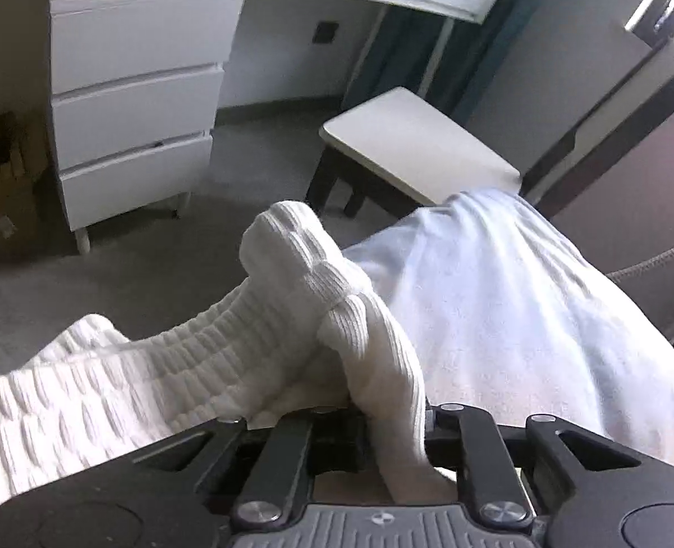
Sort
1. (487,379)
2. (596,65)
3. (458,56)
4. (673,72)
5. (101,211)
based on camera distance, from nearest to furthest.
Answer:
(487,379) → (673,72) → (101,211) → (596,65) → (458,56)

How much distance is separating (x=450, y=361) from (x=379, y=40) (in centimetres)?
149.1

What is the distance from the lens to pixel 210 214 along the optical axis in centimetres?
116.7

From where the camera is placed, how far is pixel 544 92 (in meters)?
1.241

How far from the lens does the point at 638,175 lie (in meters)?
1.045

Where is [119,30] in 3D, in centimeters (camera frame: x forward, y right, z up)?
(56.2, -38.8, 42.0)

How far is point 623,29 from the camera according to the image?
975 mm

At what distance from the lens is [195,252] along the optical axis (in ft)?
3.498

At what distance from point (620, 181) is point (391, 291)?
124.3cm

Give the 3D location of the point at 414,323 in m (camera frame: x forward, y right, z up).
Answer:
(0.236, 0.044, -0.028)

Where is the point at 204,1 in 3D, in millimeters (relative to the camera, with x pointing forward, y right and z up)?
(624, -257, 499)

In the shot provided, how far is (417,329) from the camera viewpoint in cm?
23.3

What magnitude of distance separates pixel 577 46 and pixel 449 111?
1.789 feet

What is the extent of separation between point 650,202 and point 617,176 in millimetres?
142

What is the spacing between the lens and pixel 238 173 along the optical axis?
4.358ft

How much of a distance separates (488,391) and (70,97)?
2.602 ft

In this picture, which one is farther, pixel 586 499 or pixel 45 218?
pixel 45 218

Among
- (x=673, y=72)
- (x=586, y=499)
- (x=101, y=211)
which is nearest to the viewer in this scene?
(x=586, y=499)

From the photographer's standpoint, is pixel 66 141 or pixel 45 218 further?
pixel 45 218

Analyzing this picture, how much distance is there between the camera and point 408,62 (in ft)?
4.468

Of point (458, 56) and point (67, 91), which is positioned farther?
point (458, 56)

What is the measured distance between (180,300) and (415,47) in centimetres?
114.2

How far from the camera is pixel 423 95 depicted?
4.711 ft
